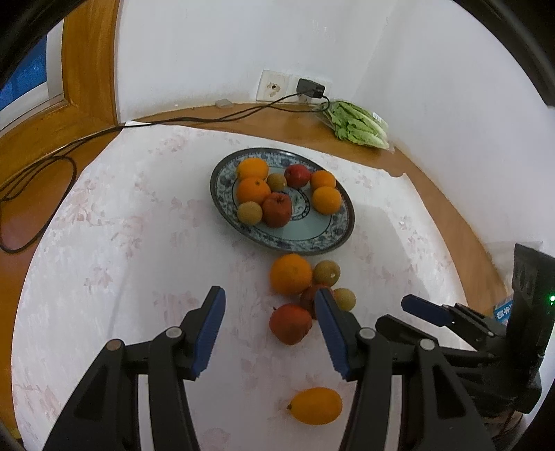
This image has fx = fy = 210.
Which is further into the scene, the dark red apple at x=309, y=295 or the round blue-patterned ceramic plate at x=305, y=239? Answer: The round blue-patterned ceramic plate.
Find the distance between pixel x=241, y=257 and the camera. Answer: 19.6 centimeters.
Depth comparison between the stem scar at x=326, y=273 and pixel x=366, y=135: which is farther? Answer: Pixel x=366, y=135.
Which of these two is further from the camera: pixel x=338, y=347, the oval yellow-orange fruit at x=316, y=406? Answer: The oval yellow-orange fruit at x=316, y=406.
